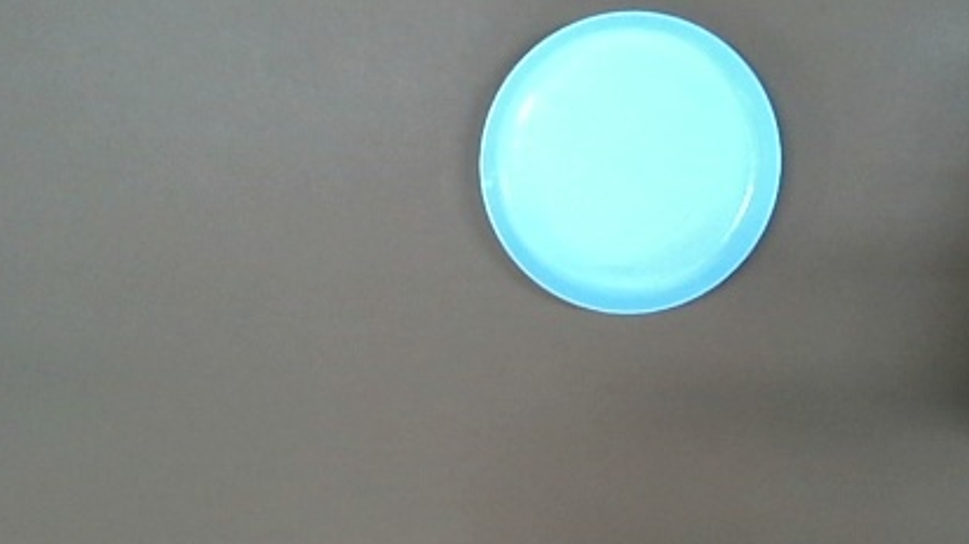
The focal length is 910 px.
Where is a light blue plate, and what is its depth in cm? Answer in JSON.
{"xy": [629, 146], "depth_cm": 57.2}
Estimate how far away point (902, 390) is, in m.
0.601
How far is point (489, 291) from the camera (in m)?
0.601
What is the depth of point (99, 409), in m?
0.628
